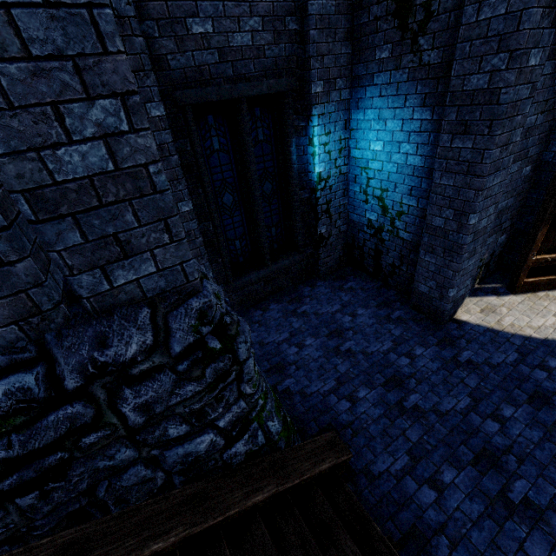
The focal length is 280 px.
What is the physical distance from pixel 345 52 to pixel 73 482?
23.9ft

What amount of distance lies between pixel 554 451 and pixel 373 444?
2.35 meters

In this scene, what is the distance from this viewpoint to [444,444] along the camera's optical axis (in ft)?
13.0

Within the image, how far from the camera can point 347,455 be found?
3482 mm

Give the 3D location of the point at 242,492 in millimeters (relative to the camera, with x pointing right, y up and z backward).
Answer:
(-337, -2054, -2666)

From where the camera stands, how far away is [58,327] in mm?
1922

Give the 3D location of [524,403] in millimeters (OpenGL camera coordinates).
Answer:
(3821, -1947, -4312)

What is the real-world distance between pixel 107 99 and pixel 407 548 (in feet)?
16.4

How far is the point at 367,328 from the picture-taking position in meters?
5.98

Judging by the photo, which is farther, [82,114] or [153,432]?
[153,432]

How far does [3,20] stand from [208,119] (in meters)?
4.28

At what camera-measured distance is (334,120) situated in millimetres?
5832

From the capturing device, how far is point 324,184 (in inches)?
253

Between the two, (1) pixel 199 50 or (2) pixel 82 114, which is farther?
(1) pixel 199 50

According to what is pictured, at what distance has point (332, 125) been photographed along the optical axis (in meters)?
5.86

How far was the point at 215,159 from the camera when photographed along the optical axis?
18.1 feet

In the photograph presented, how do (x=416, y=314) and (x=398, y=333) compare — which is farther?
(x=416, y=314)

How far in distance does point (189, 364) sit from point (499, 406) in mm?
4797

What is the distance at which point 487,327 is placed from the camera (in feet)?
18.5

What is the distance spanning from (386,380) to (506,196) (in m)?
4.35

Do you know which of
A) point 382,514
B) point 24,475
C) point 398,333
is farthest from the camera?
point 398,333

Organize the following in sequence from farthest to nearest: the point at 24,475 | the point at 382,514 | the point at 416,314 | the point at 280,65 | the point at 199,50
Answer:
1. the point at 416,314
2. the point at 280,65
3. the point at 199,50
4. the point at 382,514
5. the point at 24,475

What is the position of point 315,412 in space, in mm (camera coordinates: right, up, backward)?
(622, -2210, -4578)
